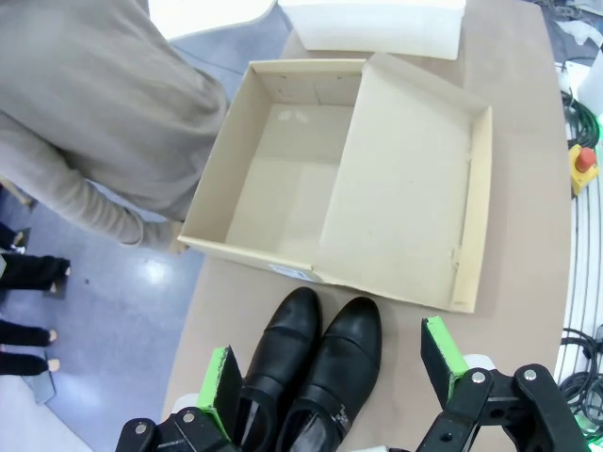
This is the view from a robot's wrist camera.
Camera-to-pixel (569, 388) range? 44.5 cm
What's the camera's distance to pixel (80, 181)? 54.1 cm
Find the real distance, not the image one, between pixel (109, 88) and pixel (216, 18). 52.6 cm
Say the depth of pixel (109, 88). 48.6 cm
